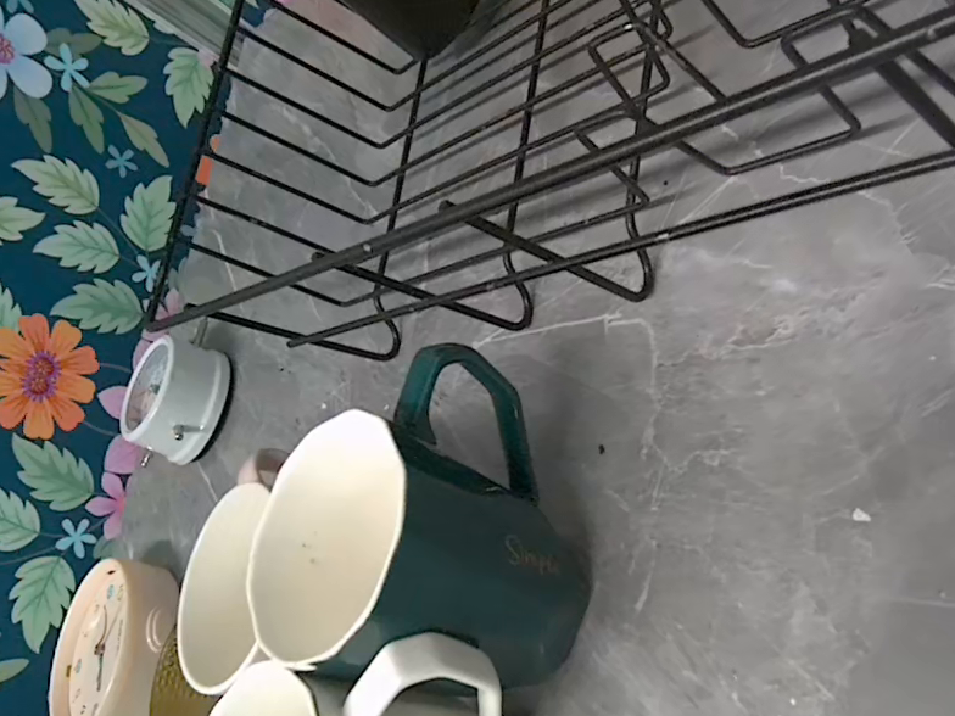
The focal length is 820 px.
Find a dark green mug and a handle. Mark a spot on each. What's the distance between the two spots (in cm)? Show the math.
Dark green mug: pixel (397, 544), depth ≈ 24.7 cm
Handle: pixel (430, 656), depth ≈ 25.5 cm
Gap in the image plane ≈ 3.5 cm
Depth gap = 25.5 − 24.7 = 0.8 cm
Distance = √(gap in the image plane² + depth gap²) = √(3.5² + 0.8²) = 3.6 cm
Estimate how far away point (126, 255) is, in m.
0.807
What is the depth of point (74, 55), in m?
0.783
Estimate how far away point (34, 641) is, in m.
0.730
